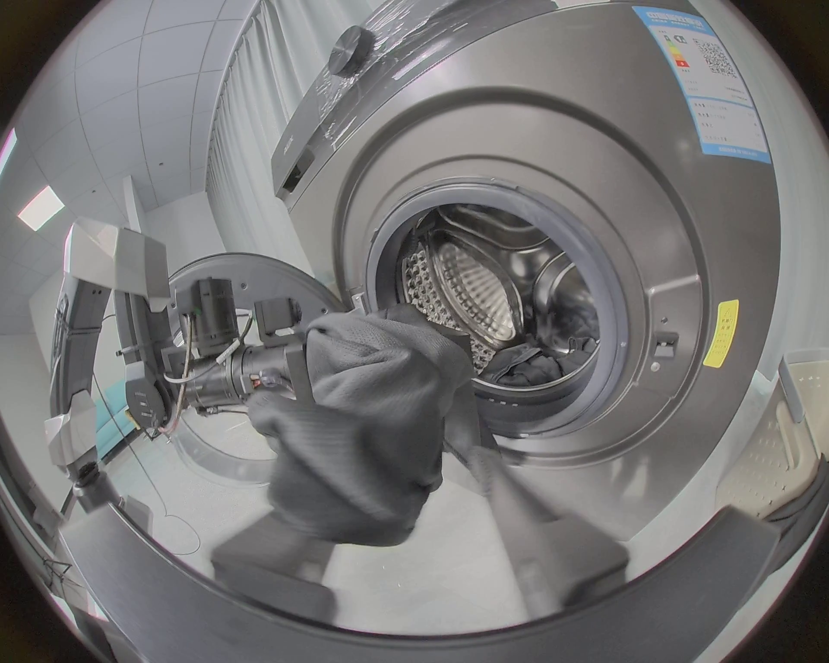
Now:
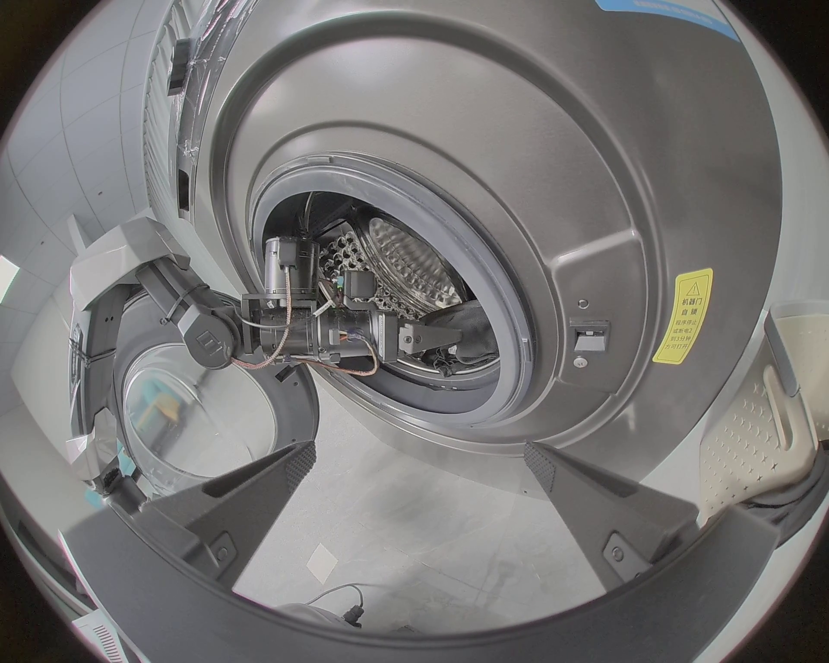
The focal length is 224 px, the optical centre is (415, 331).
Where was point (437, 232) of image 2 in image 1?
[584, 257]
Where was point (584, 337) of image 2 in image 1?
[660, 346]
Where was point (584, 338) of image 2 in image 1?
[660, 347]
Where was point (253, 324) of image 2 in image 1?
moved
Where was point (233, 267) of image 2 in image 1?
[326, 256]
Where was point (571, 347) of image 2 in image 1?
[651, 354]
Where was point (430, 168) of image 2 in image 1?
[587, 215]
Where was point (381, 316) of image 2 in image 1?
moved
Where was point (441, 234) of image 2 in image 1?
[587, 259]
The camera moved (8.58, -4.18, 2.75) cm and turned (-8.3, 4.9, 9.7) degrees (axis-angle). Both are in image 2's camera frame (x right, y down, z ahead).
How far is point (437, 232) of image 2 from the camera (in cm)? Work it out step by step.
Same point in image 1: (584, 257)
Lens distortion: too large to triangulate
Depth by eye: about 10.3 cm
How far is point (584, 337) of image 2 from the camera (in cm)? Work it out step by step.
Same point in image 1: (660, 346)
Lens distortion: too large to triangulate
Depth by eye: about 10.6 cm
